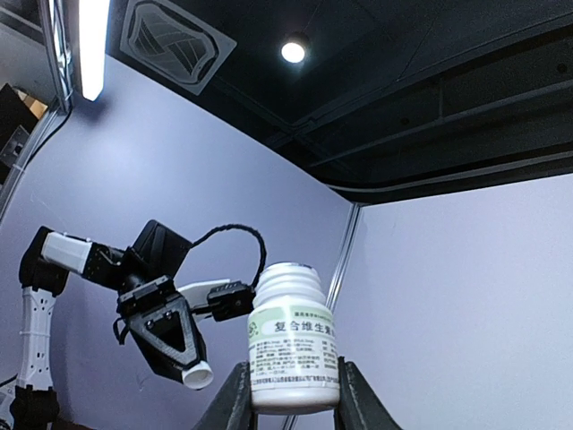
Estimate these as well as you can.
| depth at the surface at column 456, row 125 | 2.6 metres. |
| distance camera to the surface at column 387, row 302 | 0.8 metres. |
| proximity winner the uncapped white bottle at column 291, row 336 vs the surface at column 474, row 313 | The uncapped white bottle at column 291, row 336. |
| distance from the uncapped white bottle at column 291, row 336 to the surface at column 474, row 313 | 0.7 metres. |
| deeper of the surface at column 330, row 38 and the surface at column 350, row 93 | The surface at column 350, row 93. |
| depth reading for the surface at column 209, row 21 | 2.3 metres. |
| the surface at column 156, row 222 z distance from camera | 0.4 metres. |
